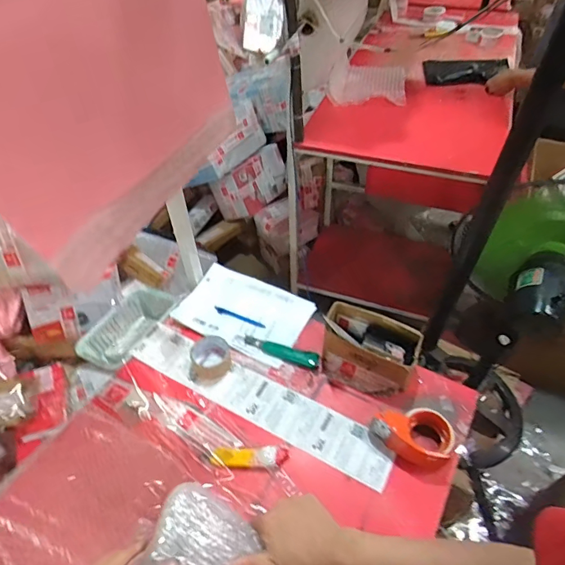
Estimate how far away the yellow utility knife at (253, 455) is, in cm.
81.8
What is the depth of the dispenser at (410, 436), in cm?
81.3
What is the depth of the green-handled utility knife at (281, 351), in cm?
97.6
